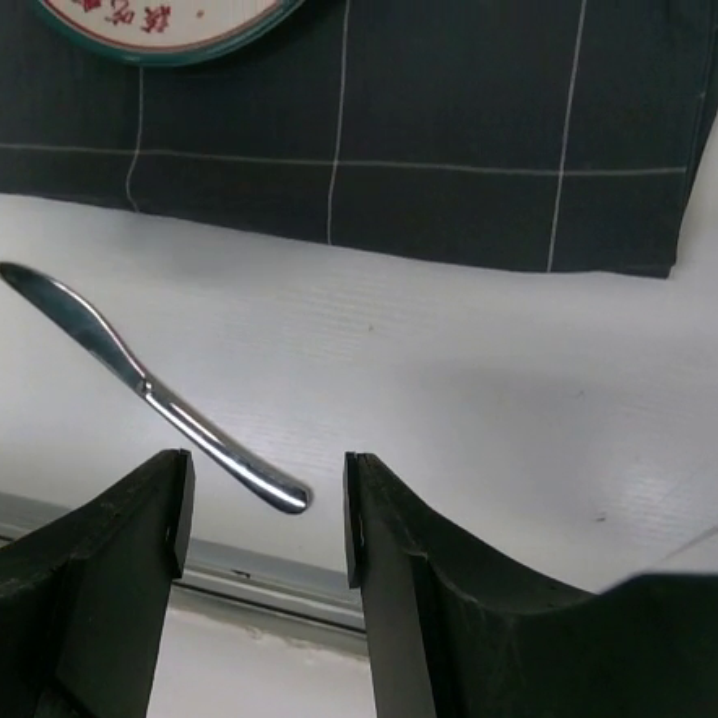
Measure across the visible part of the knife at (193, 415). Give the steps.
Physical size ≈ 21.5 cm
Opposite edges: (11, 262), (304, 509)
Apparent size = √((304 - 11)² + (509 - 262)²) = 383 px
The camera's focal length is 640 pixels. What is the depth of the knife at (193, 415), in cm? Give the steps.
Depth = focal length · physical size / apparent size = 640 · 21.5 / 383 = 35.9 cm
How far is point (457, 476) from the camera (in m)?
0.32
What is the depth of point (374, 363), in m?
0.31
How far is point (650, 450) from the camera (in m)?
0.28
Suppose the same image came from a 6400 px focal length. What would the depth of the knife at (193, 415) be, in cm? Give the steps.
Depth = focal length · physical size / apparent size = 6400 · 21.5 / 383 = 359.3 cm
